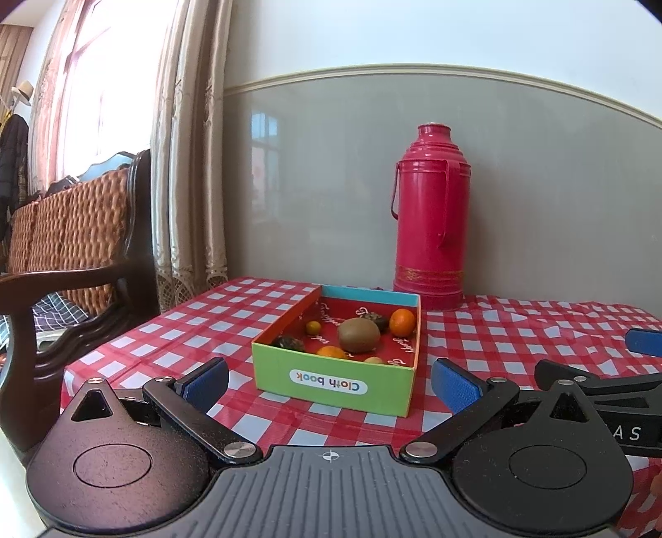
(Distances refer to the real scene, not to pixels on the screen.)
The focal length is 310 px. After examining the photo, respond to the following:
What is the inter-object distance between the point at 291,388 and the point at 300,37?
0.868m

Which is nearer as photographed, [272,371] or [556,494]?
[556,494]

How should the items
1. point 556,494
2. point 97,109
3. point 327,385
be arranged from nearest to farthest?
point 556,494, point 327,385, point 97,109

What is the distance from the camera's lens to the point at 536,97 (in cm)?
51.6

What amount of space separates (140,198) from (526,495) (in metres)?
0.969

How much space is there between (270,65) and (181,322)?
0.715 m

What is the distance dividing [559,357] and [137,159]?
1103mm

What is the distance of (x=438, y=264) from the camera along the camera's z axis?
54.6 cm

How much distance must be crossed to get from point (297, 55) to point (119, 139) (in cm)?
88.3

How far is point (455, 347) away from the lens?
1.386 feet

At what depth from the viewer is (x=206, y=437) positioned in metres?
0.064

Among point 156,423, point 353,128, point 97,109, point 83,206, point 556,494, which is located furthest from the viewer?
point 97,109

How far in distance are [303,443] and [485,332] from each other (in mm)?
363

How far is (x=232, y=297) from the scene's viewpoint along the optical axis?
62.5 cm

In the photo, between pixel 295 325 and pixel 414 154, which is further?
pixel 414 154

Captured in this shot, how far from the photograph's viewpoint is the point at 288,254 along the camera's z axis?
31.33 inches

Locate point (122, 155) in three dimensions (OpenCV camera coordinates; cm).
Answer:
(-71.4, -44.6, 81.2)

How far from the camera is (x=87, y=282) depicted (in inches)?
22.56

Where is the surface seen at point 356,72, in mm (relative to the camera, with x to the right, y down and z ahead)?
(64, -529, 633)

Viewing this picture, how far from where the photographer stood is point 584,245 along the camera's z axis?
565 millimetres

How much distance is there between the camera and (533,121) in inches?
21.15

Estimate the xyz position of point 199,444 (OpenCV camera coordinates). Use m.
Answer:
(-0.032, 0.038, 0.062)

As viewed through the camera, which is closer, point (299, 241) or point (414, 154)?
point (414, 154)
